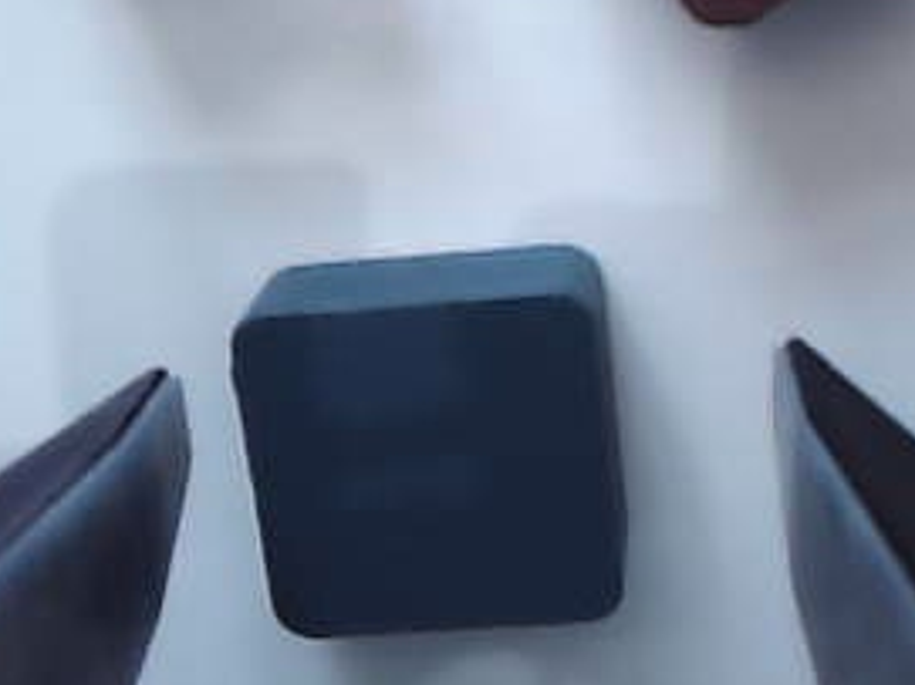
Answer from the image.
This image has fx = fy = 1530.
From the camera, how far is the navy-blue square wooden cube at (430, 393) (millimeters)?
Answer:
Roughly 138 millimeters.
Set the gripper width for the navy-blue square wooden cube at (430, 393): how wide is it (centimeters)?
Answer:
Maybe 3 centimeters.
